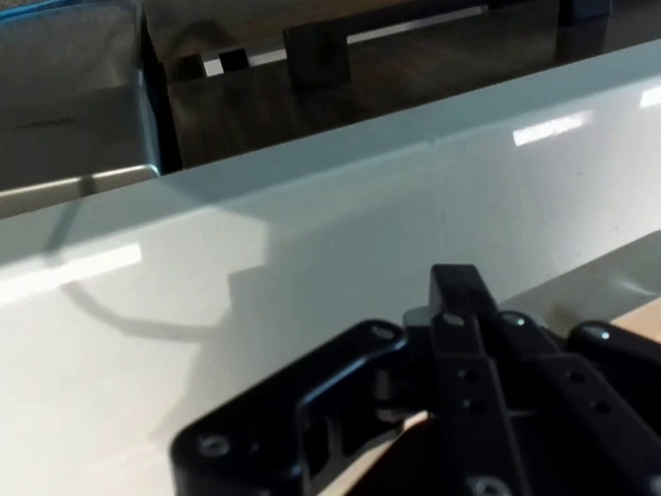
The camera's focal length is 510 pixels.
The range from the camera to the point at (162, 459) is 8.2 centimetres.
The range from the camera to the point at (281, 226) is 19.7 centimetres.
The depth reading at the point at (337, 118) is 27.1 centimetres.
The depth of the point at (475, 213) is 22.5 centimetres.
